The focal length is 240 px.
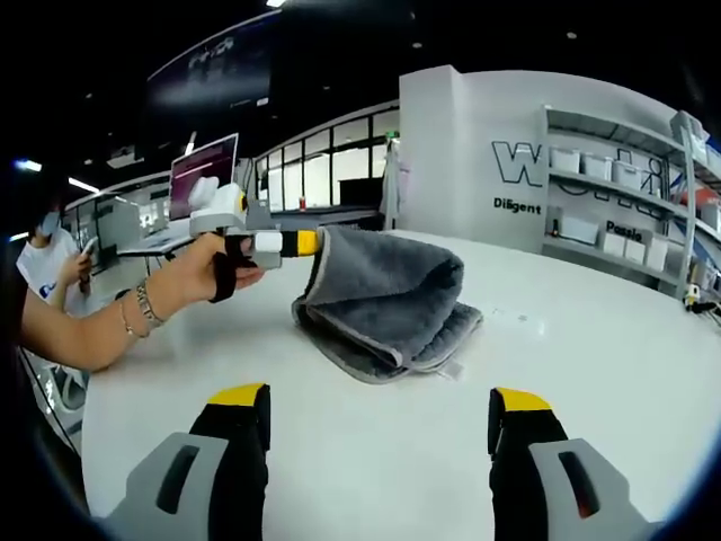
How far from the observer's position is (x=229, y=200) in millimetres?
235

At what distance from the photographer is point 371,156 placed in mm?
3452

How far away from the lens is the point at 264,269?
0.900ft

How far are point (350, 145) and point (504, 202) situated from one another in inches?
108.57

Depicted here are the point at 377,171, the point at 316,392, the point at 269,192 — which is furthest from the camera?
the point at 269,192

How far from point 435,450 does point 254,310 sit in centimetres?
34.6

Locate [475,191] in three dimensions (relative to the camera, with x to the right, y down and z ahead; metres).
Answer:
(1.110, -0.947, 2.268)

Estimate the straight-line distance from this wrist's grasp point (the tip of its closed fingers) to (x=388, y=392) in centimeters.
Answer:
10.0

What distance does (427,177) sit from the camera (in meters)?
2.41

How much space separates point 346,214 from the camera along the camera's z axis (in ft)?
7.96

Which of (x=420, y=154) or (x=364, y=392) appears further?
(x=420, y=154)

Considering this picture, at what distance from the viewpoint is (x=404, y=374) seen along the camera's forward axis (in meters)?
0.23

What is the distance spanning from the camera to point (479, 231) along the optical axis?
7.793ft

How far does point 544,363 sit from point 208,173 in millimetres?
836

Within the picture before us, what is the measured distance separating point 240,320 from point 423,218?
248.1 centimetres

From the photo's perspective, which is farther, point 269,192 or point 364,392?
point 269,192

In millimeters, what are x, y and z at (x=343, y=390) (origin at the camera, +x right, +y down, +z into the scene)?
(-29, 110, 213)

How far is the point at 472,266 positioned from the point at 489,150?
2194 mm

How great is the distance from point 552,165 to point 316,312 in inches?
84.98

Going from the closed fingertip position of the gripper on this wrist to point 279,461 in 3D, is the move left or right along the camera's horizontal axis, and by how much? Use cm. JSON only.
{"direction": "left", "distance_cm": 8.2}

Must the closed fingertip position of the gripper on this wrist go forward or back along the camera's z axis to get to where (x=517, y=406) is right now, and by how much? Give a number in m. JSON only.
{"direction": "back", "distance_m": 0.052}

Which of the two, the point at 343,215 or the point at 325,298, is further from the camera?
the point at 343,215

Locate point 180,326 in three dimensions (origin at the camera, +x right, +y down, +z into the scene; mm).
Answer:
(-323, 80, 296)

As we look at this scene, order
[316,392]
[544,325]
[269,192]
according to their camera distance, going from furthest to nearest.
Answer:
[269,192], [544,325], [316,392]

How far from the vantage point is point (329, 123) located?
3.61 meters

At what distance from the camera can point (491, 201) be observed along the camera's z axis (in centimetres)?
220.3

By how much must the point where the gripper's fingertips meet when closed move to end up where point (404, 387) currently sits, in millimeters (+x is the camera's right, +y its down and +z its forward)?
(21, 53, 90)
